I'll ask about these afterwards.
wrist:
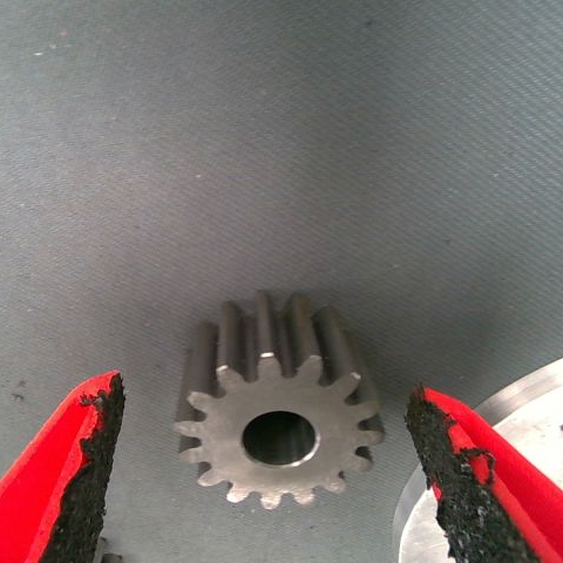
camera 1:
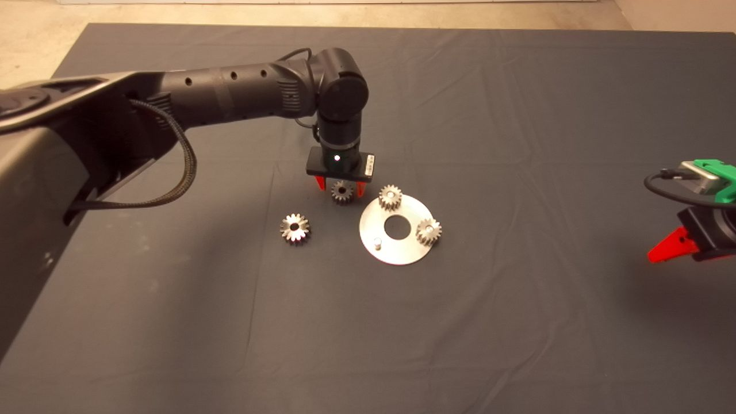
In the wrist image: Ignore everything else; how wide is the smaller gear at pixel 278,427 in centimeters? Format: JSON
{"result_cm": 4.0}
